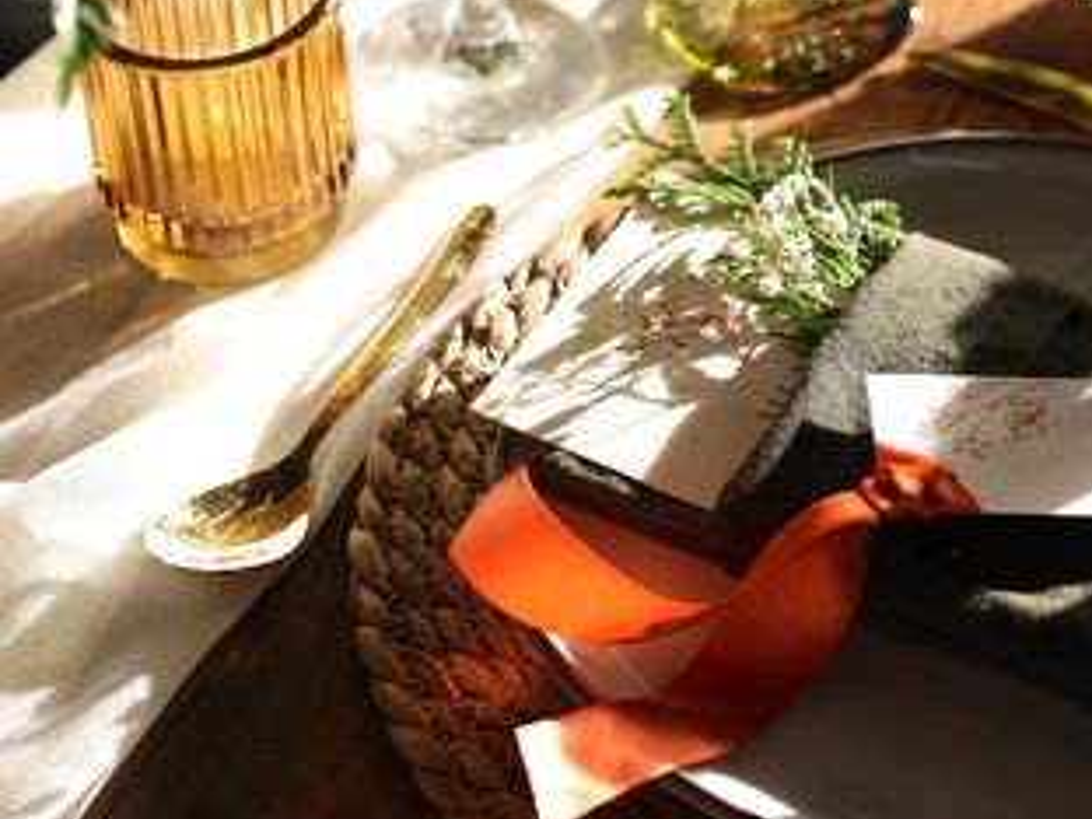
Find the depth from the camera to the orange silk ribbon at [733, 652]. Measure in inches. 32.1 inches
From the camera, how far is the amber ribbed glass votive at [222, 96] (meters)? 0.930 meters
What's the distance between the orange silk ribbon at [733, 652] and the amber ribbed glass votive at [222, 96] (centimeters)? 20.6 centimeters
